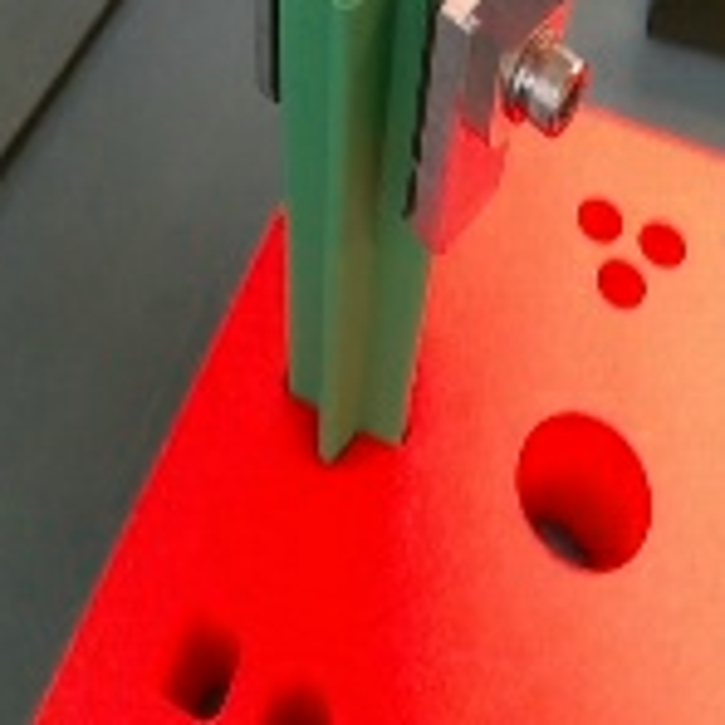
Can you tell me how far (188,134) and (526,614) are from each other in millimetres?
219

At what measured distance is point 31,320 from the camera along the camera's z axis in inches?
11.40

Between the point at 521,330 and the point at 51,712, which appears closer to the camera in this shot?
the point at 51,712

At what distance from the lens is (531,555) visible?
20.2cm

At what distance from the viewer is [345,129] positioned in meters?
0.13

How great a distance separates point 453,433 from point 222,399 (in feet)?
0.21

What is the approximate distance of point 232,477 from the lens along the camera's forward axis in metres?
0.21

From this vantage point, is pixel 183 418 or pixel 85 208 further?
pixel 85 208

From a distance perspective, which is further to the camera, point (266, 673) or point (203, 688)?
point (203, 688)

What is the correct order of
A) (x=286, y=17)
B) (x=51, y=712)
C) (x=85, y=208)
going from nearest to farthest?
(x=286, y=17) → (x=51, y=712) → (x=85, y=208)

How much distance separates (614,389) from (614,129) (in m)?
0.08

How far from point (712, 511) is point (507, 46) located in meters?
0.14

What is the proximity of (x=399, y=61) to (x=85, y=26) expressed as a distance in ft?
0.90

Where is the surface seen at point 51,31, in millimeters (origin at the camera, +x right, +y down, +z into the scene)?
(-143, -114, 337)

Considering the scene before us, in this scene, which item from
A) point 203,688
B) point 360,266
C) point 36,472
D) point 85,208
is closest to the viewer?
point 360,266

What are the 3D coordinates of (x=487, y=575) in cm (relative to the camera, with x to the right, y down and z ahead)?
(3.1, 4.0, 20.0)

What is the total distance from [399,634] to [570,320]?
0.294 ft

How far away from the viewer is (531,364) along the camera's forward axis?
22.7cm

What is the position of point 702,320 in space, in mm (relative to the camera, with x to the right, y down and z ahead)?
(102, -10, 235)

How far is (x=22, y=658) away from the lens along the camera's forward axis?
23.6cm

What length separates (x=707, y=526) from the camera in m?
0.21

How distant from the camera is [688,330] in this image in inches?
9.18

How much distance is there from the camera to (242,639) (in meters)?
0.19
